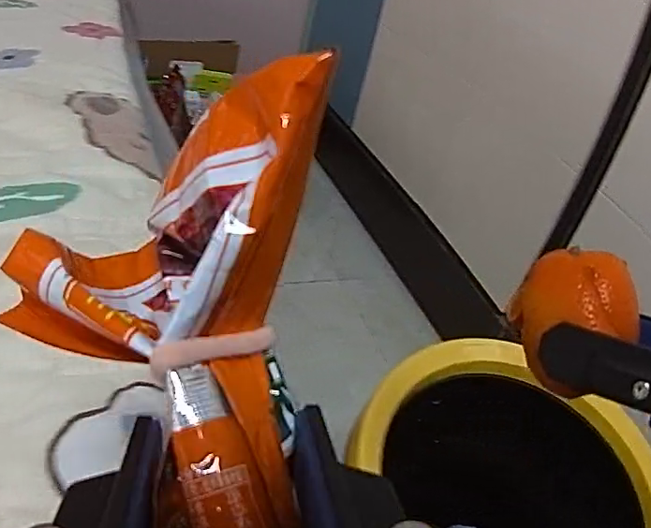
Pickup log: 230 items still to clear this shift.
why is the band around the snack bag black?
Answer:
It isn't black, the band is a pale pinkish beige.
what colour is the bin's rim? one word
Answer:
Yellow
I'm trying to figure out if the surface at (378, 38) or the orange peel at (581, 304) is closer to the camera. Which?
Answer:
That would be the orange peel at (581, 304).
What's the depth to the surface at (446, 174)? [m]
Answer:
I'd estimate 1.227 m.
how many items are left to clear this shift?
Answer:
230 items
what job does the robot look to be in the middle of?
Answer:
It seems to be dropping what looks like fruit peel into a bin.
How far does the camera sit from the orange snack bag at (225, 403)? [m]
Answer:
0.102 m.
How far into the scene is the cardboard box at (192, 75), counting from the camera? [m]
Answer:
The depth is 1.623 m.
